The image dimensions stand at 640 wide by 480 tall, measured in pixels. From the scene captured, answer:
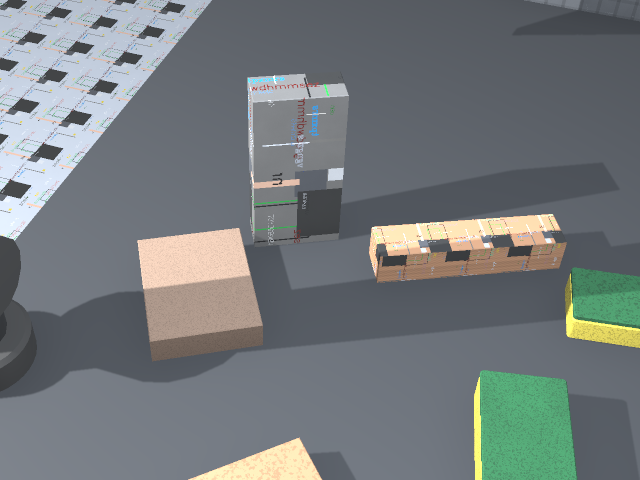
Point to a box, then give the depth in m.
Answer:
(296, 156), 0.835 m

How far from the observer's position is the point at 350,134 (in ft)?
3.439

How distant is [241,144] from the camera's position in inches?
40.41

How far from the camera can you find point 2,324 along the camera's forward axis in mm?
758

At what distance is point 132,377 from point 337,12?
2.174 feet

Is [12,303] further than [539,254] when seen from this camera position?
No

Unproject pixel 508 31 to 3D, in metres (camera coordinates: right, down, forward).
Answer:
(0.256, -0.283, 1.231)

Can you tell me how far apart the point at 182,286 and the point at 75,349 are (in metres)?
0.109

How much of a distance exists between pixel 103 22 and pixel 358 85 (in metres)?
1.956

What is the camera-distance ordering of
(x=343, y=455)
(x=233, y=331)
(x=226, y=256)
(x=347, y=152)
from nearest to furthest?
(x=343, y=455) → (x=233, y=331) → (x=226, y=256) → (x=347, y=152)

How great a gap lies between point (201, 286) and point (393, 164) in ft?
0.964

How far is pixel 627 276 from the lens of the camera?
852 millimetres

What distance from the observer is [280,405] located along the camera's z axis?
2.519 ft

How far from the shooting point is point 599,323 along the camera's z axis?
817 mm

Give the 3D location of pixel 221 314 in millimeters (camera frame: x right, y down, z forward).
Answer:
(-87, 66, 802)

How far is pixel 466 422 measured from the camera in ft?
2.502

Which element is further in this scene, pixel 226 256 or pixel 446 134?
pixel 446 134

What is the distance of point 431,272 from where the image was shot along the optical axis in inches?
34.53
